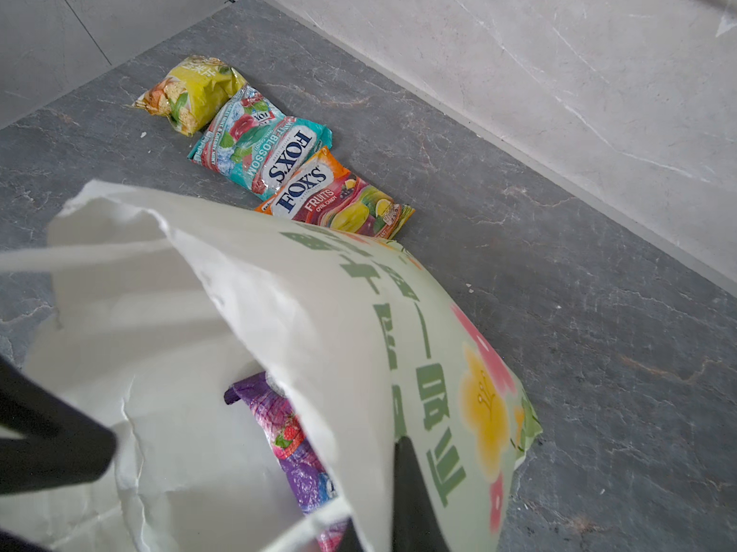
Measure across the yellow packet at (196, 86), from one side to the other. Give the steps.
Actual size ≈ 10.2 cm
Opposite edges: (167, 116), (222, 61)
Size in pixels = √((222 − 167)² + (116 − 61)²) = 78 px
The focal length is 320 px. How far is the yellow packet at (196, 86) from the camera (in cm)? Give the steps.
Depth = focal length × actual size ÷ size in pixels = 320 × 10.2 ÷ 78 = 41.8 cm
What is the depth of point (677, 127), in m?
0.346
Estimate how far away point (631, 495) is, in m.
0.306
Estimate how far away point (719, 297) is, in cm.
39.5
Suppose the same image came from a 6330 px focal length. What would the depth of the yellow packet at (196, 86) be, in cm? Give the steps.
Depth = focal length × actual size ÷ size in pixels = 6330 × 10.2 ÷ 78 = 827.8 cm
